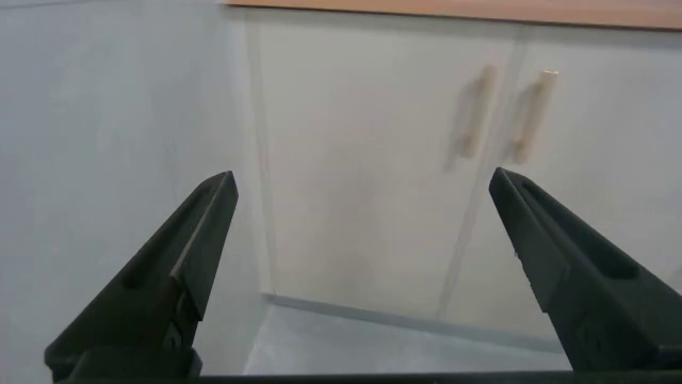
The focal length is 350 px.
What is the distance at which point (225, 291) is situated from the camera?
659 millimetres

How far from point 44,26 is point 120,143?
0.392 ft

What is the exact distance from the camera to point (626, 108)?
508mm

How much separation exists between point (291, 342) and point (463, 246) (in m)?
0.488

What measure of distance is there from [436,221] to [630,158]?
0.320 meters

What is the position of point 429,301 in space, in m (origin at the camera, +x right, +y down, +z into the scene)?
(0.205, 0.239, 0.782)

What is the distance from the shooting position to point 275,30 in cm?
52.6

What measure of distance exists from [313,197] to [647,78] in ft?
1.788

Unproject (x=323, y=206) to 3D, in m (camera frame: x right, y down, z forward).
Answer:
(-0.030, 0.023, 0.688)

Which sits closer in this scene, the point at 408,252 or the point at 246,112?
the point at 246,112

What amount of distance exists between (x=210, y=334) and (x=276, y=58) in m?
0.482

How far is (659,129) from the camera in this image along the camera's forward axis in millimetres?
518

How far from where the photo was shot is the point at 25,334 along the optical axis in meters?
0.294

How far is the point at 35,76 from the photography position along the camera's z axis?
27.1 cm

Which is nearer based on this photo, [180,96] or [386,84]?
[180,96]

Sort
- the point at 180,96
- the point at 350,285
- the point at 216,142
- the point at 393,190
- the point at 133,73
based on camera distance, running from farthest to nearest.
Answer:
the point at 350,285 → the point at 393,190 → the point at 216,142 → the point at 180,96 → the point at 133,73

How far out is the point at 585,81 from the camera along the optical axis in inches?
19.47

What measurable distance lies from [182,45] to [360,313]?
28.60 inches

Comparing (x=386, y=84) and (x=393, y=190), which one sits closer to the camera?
(x=386, y=84)

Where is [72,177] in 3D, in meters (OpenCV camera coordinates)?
(-0.241, -0.015, 0.315)

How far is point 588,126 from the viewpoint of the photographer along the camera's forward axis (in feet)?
1.738

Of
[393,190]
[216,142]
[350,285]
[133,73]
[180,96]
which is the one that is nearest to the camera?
[133,73]

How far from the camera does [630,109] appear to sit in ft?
1.665
